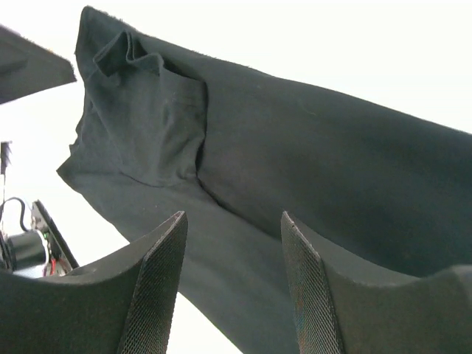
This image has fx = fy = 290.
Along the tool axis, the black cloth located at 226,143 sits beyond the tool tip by 0.094m.
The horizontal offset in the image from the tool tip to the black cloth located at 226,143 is 0.007m left.
